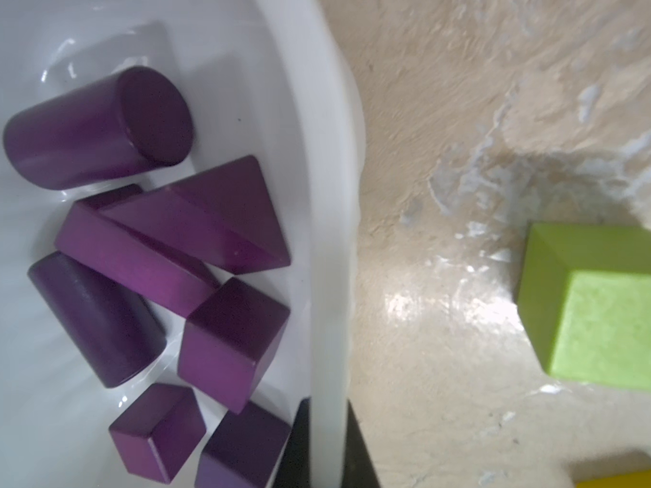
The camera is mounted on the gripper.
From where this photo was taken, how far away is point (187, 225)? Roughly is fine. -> Approximately 0.10 m.
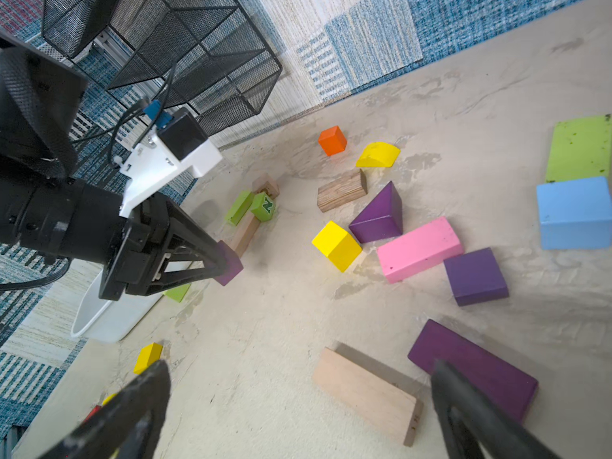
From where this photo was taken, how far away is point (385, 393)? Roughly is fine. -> Approximately 0.17 m.
